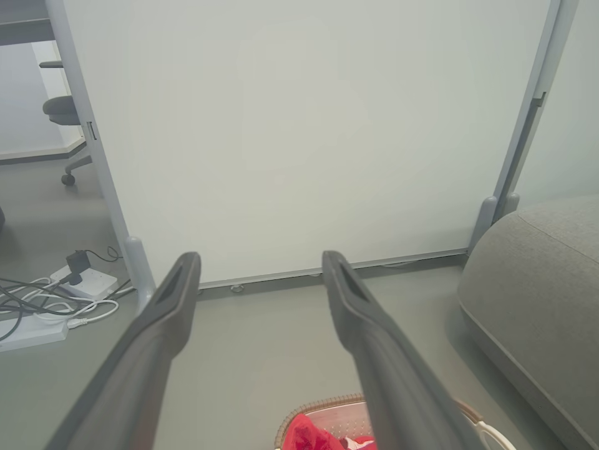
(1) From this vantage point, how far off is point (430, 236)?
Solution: 90.7 centimeters
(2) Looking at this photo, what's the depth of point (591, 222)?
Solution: 51.1 centimeters
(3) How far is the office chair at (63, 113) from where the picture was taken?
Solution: 144.0 centimeters
